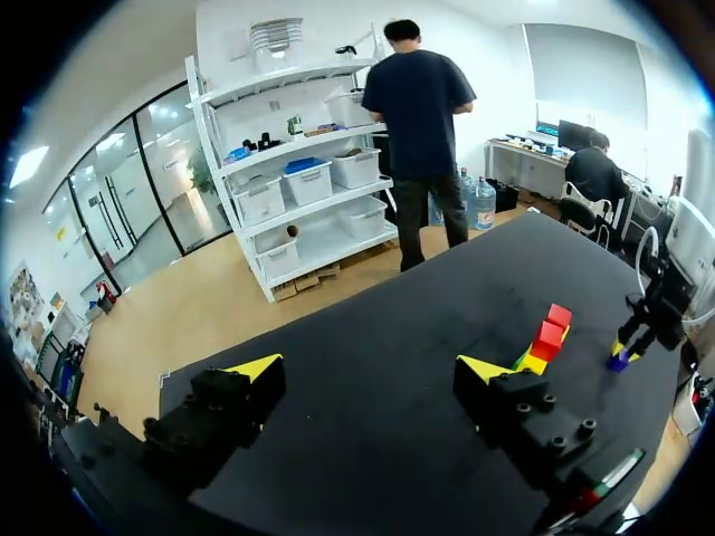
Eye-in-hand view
(1) From point (515,238), how far is point (437,217), in feet?
Solution: That's roughly 5.2 ft.
(2) Is point (207,183) farther from the camera than point (427,395), or is it the other way around?
Solution: Point (207,183) is farther.
(3) Tell me the distance from the viewpoint to point (437,217). (Unit: feet)
Solution: It's 6.8 ft away.
(4) So how far away from us is point (458,156) in this picture, in feet?
Solution: The depth is 7.0 ft.
(5) Depth comparison between point (436,276) and point (363,77): which is farther?
Solution: Point (363,77) is farther.
(6) How far away does point (515,238) sit from the point where this was shot, in feet?
Solution: Somewhere near 1.8 ft.
